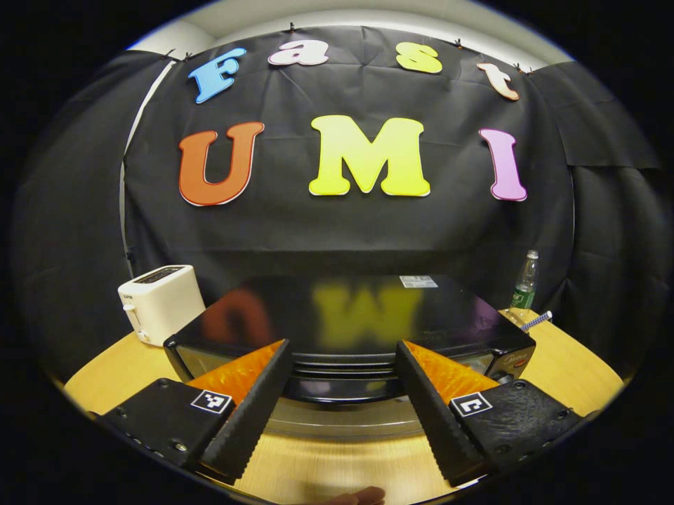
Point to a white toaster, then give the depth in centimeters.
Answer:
(160, 301), 33.1 centimeters

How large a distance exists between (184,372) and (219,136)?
2.351ft

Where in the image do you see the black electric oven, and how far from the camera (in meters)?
[352, 330], 0.175 meters

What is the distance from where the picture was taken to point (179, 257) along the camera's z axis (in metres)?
0.600

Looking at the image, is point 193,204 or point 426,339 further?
point 193,204

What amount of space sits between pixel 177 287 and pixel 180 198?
358 millimetres

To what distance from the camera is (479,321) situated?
16.7 centimetres

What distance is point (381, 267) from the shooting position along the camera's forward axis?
0.612m

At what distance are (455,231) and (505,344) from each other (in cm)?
53.2

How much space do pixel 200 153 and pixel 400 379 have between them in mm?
782

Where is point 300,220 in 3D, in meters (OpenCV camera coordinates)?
(-0.099, -0.099, 0.599)

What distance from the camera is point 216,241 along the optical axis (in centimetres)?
59.8

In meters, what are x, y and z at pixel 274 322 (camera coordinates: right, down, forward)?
(-0.057, 0.072, 0.188)

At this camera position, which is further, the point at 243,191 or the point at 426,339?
the point at 243,191

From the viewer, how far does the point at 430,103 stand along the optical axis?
0.550 meters

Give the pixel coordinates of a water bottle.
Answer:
(524, 285)

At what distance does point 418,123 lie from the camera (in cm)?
55.6

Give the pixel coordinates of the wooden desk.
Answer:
(577, 364)

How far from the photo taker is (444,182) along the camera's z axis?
57.9cm

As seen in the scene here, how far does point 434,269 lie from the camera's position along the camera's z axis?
605mm
